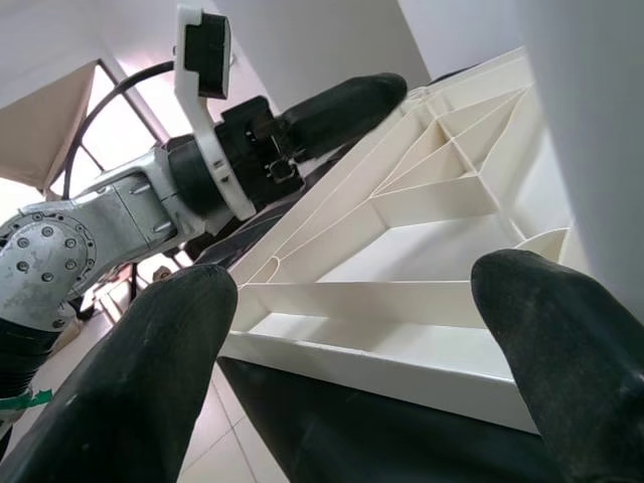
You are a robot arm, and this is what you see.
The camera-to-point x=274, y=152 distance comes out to 216 mm.
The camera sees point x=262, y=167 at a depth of 217 mm.
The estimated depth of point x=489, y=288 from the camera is 92 mm.
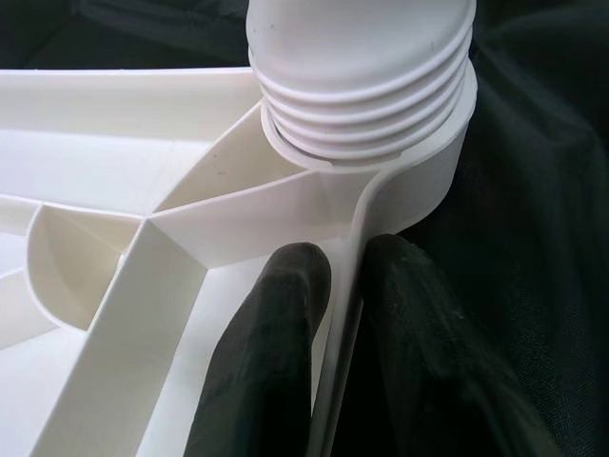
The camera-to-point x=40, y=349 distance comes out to 154 mm.
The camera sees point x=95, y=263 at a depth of 150 mm.
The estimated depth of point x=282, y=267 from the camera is 79 mm.
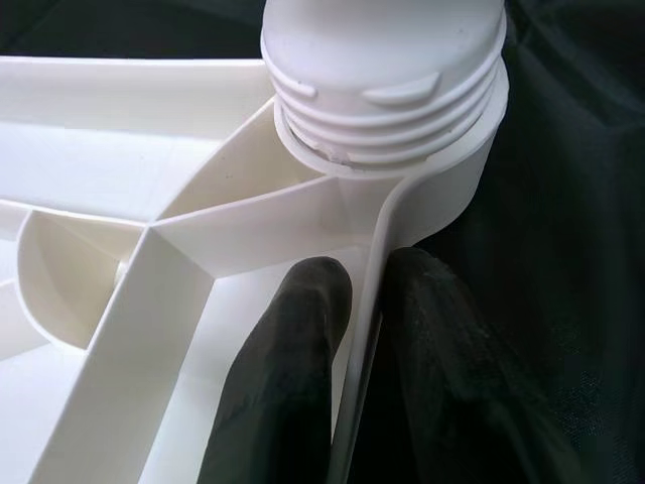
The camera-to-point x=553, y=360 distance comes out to 109 mm.
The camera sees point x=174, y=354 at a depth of 136 mm.
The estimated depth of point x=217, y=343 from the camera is 139 mm.
